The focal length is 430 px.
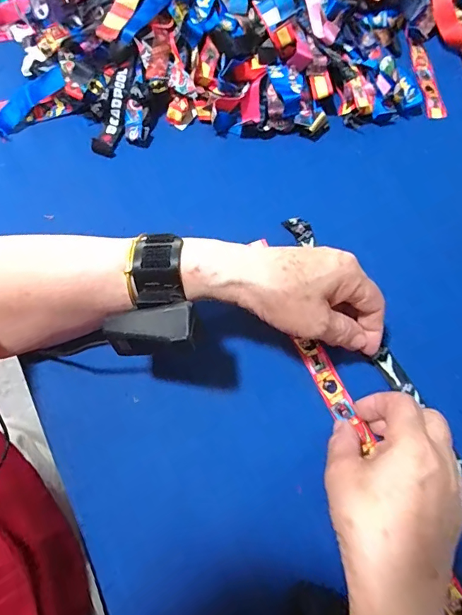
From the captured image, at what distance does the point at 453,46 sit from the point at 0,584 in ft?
2.215

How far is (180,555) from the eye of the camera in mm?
344

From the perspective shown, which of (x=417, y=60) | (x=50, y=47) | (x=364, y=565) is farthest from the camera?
(x=417, y=60)

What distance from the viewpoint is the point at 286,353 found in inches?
15.14

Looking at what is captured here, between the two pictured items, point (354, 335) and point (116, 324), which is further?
point (354, 335)

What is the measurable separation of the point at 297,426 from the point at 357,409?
0.169ft

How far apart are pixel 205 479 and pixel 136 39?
17.08 inches

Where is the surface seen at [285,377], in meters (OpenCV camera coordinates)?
(0.047, 0.060, 0.380)

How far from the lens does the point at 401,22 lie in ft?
1.625

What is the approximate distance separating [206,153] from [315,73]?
0.469ft

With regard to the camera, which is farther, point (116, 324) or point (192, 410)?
point (192, 410)

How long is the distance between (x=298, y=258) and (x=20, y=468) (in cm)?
32.9

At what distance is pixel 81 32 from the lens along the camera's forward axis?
432mm

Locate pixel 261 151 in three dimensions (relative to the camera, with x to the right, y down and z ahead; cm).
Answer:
(3.3, -17.3, 46.0)

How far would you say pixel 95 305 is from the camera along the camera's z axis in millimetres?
317

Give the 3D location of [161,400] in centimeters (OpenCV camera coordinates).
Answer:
(-6.0, 7.9, 37.3)

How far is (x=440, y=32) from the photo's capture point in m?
0.506

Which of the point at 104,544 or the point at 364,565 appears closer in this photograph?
the point at 364,565

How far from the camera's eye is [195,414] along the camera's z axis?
37.3cm

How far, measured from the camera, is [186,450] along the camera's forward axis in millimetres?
365

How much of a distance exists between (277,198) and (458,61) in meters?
0.283

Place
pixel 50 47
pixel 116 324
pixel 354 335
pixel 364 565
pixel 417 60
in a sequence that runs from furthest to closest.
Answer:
pixel 417 60
pixel 50 47
pixel 354 335
pixel 116 324
pixel 364 565

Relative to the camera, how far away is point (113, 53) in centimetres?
43.2
